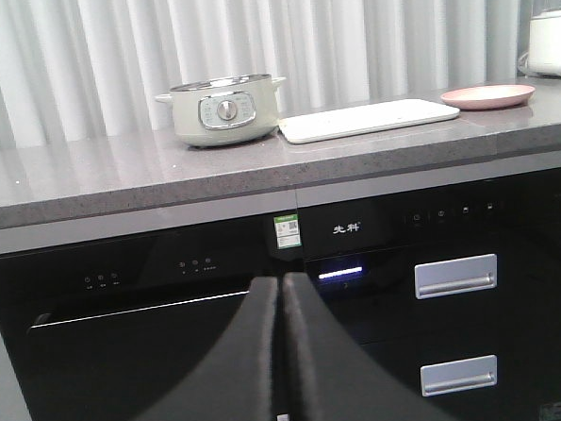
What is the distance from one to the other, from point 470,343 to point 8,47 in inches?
55.35

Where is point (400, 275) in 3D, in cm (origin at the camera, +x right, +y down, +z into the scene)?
(23.3, 12.5, 92.3)

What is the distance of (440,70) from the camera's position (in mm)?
1408

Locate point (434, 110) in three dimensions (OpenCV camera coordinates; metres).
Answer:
(0.336, -0.218, 1.026)

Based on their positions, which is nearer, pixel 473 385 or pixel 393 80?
pixel 473 385

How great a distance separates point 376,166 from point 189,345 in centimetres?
49.3

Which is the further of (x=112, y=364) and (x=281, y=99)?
(x=281, y=99)

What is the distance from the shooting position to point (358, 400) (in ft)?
0.222

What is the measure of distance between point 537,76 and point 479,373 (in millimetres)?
874

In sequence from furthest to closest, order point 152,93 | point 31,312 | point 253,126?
1. point 152,93
2. point 253,126
3. point 31,312

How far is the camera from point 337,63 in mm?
1407

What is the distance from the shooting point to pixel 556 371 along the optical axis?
103.3cm

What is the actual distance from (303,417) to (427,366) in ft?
3.328

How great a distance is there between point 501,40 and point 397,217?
89.2cm

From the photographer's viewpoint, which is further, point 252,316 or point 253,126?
point 253,126

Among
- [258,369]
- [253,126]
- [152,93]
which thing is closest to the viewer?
[258,369]

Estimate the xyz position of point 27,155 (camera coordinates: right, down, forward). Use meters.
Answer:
(-0.682, -0.149, 1.265)

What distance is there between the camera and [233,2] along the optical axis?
4.305ft

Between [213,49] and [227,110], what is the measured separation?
20.01 inches

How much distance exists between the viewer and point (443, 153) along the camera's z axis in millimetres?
828

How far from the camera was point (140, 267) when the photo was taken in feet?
2.856

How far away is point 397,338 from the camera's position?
3.189ft

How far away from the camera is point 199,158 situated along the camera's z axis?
952mm
